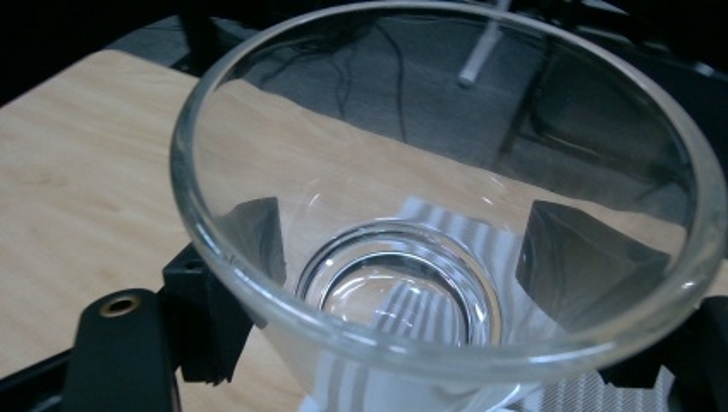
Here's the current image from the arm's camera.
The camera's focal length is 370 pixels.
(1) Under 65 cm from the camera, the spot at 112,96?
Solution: Yes.
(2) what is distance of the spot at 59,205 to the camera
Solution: 35.4 cm.
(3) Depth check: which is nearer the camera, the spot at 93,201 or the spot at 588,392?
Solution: The spot at 588,392.
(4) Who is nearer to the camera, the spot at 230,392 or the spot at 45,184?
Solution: The spot at 230,392.
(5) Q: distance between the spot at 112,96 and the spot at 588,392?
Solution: 56.4 cm.
